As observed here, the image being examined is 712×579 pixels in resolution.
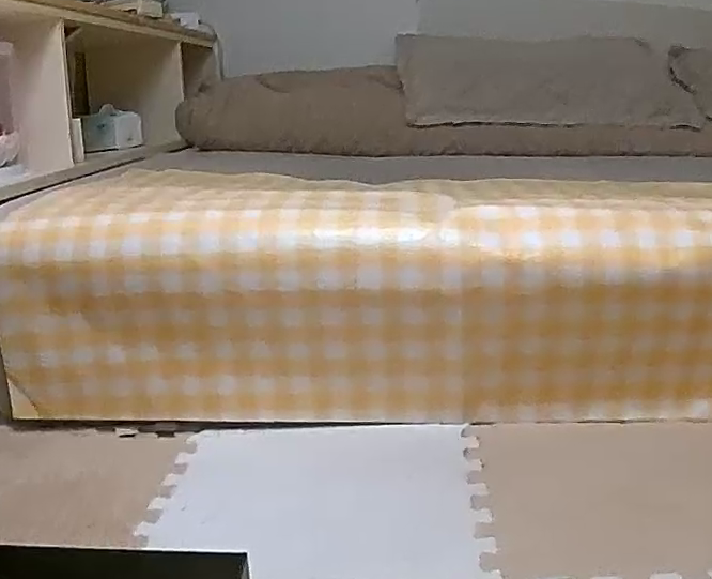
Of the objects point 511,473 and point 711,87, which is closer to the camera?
point 511,473

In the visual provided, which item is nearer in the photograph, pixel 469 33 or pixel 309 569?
pixel 309 569

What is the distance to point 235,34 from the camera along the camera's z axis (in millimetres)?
2162

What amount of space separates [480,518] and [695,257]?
33.7 centimetres

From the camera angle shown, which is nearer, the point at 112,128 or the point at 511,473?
the point at 511,473

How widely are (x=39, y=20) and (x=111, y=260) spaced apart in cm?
58.4

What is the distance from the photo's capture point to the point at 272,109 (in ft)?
6.192

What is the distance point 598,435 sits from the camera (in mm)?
788

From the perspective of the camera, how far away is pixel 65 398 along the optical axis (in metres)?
0.842

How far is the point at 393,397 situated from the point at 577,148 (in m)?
1.173

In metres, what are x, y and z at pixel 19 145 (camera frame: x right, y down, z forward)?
(-0.522, -0.239, 1.166)

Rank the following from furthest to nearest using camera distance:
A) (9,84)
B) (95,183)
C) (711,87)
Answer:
(711,87) → (9,84) → (95,183)

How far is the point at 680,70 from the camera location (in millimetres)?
1987

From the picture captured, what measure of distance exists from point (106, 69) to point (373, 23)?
752mm

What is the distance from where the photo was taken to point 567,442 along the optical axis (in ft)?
2.546

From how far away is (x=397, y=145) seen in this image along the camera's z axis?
6.010ft

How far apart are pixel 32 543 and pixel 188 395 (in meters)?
0.262

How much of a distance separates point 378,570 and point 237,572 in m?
0.132

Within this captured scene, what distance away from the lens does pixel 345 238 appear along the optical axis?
76.9 cm

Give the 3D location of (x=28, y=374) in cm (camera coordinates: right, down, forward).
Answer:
(-36.5, 8.9, 83.4)

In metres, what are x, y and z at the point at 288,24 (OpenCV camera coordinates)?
(-0.178, -0.749, 2.152)

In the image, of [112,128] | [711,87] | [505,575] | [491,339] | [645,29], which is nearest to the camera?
[505,575]

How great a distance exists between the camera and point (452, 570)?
56.8 cm
